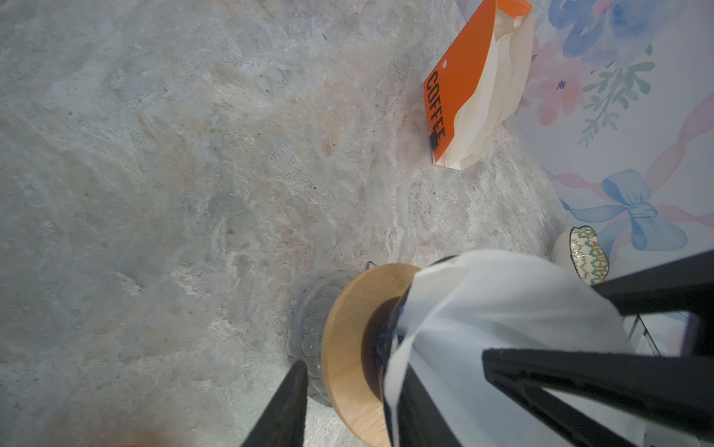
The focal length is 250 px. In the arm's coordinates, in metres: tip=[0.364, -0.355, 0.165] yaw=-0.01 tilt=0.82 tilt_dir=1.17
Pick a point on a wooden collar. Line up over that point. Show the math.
Wooden collar: at (347, 340)
Going straight down, the gripper lands at: (286, 332)
Error right in the picture ≈ 0.017 m
Error up in the picture ≈ 0.005 m, ignoring height (the point only appears below the landing spot because of the viewpoint)
Picture right, in the arm's axes = (cos(yaw), sin(yaw)) = (cos(-0.01), sin(-0.01)) = (1.000, -0.010)
Picture up, in the arm's axes = (-sin(yaw), cos(yaw)) = (0.010, 1.000)
Move = error right × picture right + error up × picture up = 0.017 × (1.000, -0.010) + 0.005 × (0.010, 1.000) = (0.017, 0.005) m
New position = tip + move = (0.364, -0.355) + (0.017, 0.005) = (0.381, -0.350) m
Length of the move = √(0.017² + 0.005²) = 0.018 m
Lined up to begin with (within 0.02 m)? 0.018 < 0.02, so yes
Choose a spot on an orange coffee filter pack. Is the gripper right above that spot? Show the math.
Orange coffee filter pack: at (455, 89)
Going straight down, the gripper lands at: (286, 332)
Error right in the picture ≈ 0.180 m
Error up in the picture ≈ 0.263 m
Picture right, in the arm's axes = (cos(yaw), sin(yaw)) = (cos(-0.01), sin(-0.01)) = (1.000, -0.010)
Picture up, in the arm's axes = (-sin(yaw), cos(yaw)) = (0.010, 1.000)
Move = error right × picture right + error up × picture up = 0.180 × (1.000, -0.010) + 0.263 × (0.010, 1.000) = (0.183, 0.261) m
New position = tip + move = (0.364, -0.355) + (0.183, 0.261) = (0.547, -0.094) m
Length of the move = √(0.183² + 0.261²) = 0.319 m
Lined up (within 0.02 m)? 0.319 ≥ 0.02, so no
